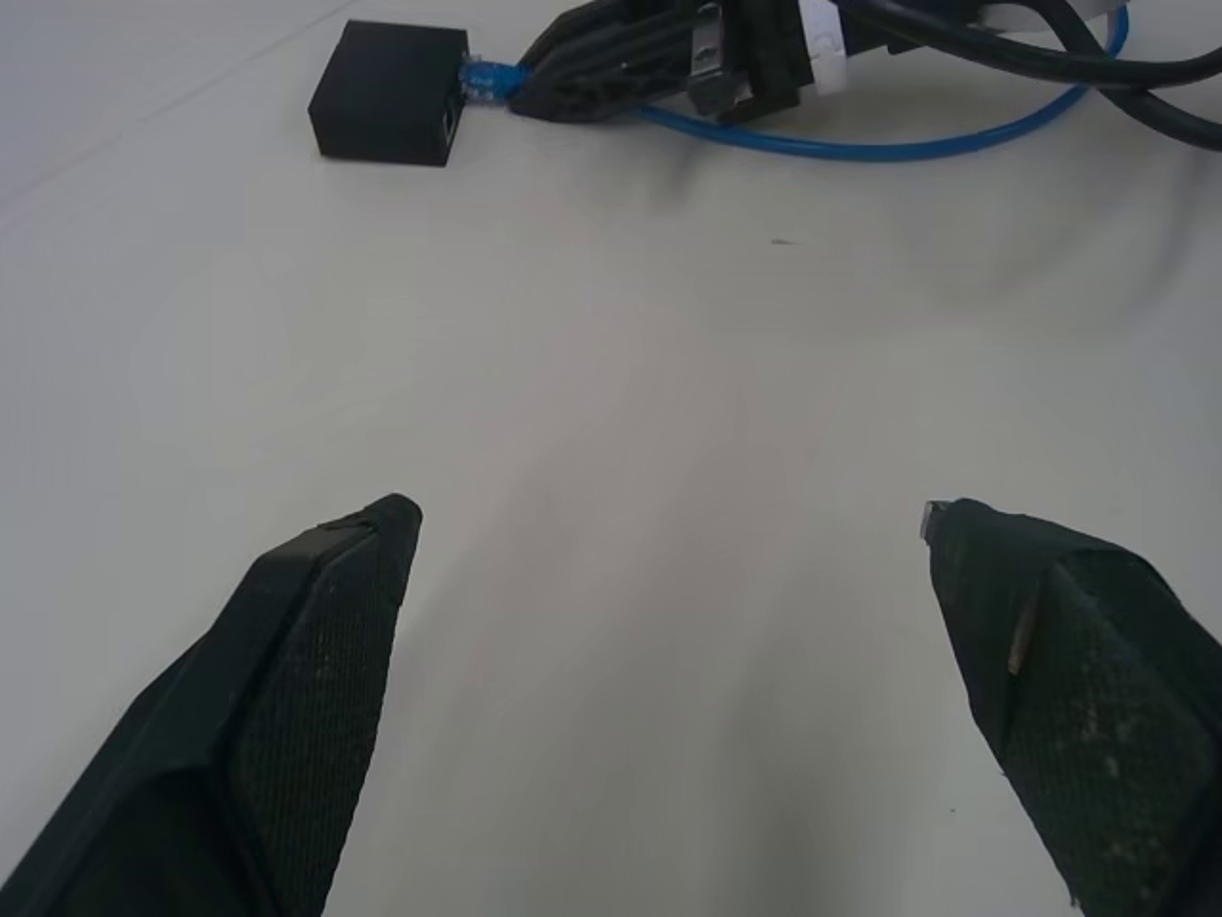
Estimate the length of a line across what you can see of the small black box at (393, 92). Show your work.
Actual size ≈ 4.8 cm
Edges: (317, 86), (462, 99)
Size in pixels = √((462 - 317)² + (99 - 86)²) = 146 px
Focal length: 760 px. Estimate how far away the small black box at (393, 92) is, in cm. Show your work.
Depth = focal length × actual size / size in pixels = 760 × 4.8 / 146 = 25.0 cm
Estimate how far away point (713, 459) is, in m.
0.186
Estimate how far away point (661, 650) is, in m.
0.157
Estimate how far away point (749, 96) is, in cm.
23.7
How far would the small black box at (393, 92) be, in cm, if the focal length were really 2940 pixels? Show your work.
Depth = focal length × actual size / size in pixels = 2940 × 4.8 / 146 = 96.7 cm
